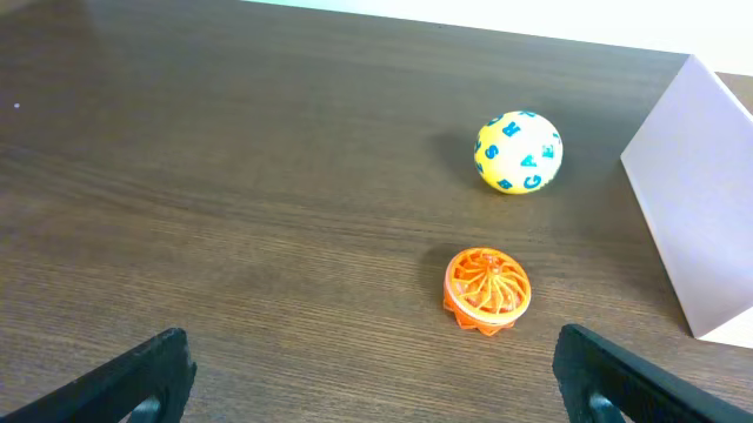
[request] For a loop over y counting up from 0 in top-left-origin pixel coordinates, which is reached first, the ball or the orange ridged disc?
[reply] the ball
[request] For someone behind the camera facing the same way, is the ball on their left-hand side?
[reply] no
